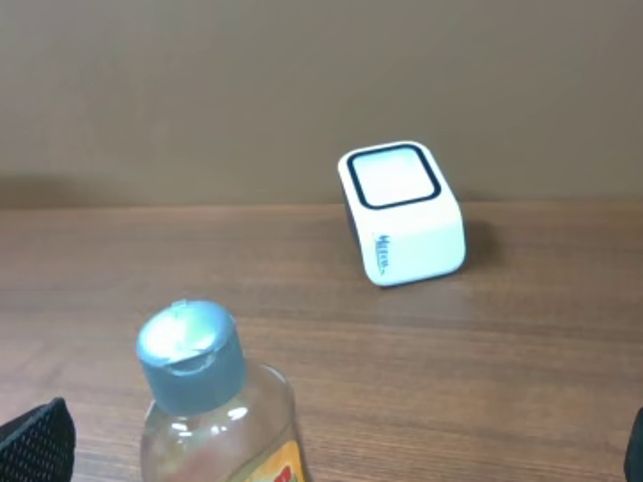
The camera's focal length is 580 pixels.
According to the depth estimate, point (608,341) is 38.8 cm from the camera.
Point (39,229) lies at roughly 76.2 cm from the camera.
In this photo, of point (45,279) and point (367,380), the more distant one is point (45,279).
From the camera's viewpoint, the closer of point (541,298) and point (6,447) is point (6,447).
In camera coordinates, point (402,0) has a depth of 54.7 cm.
